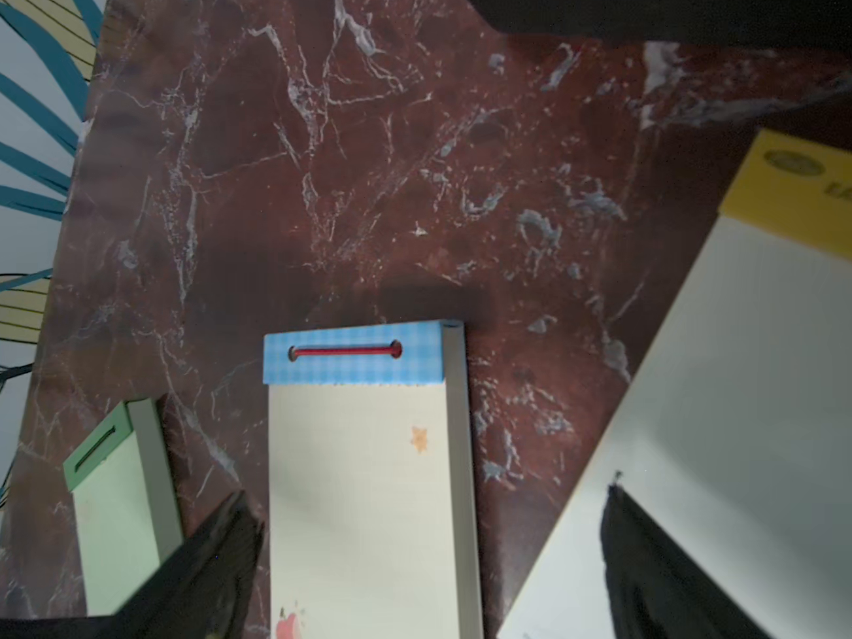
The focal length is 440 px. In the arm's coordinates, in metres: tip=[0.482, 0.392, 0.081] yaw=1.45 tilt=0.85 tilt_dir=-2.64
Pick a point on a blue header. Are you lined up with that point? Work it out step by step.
Blue header: at (419, 367)
Spot straight below the gripper: (528, 458)
Offset right in the picture ≈ -0.030 m
Offset up in the picture ≈ 0.028 m
Picture right, in the arm's axes = (cos(yaw), sin(yaw)) = (cos(1.45), sin(1.45)) = (0.121, 0.993)
Picture up, in the arm's axes = (-sin(yaw), cos(yaw)) = (-0.993, 0.121)
Move = offset right · picture right + offset up · picture up = -0.030 · (0.121, 0.993) + 0.028 · (-0.993, 0.121) = (-0.031, -0.026) m
Target = tip + move = (0.482, 0.392) + (-0.031, -0.026) = (0.451, 0.366) m
Length of the move = √((-0.031)² + (-0.026)²) = 0.040 m
Lined up (within 0.02 m)? 0.040 ≥ 0.02, so no
